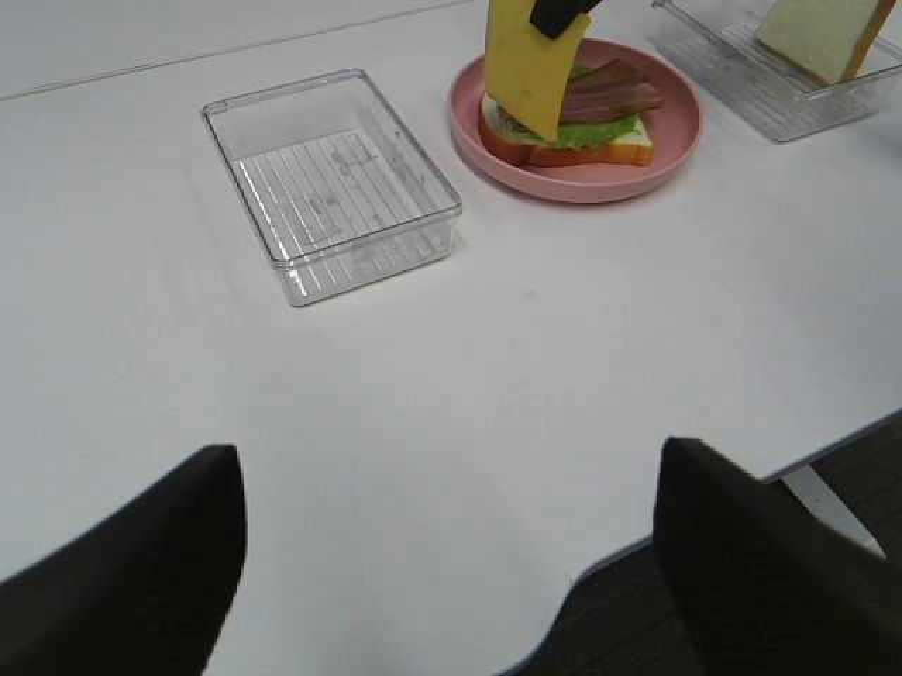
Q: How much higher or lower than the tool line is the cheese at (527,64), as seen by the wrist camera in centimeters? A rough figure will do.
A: 6 up
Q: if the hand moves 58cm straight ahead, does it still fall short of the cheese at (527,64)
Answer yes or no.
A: No.
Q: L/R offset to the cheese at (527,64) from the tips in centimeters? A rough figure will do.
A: 6 to the right
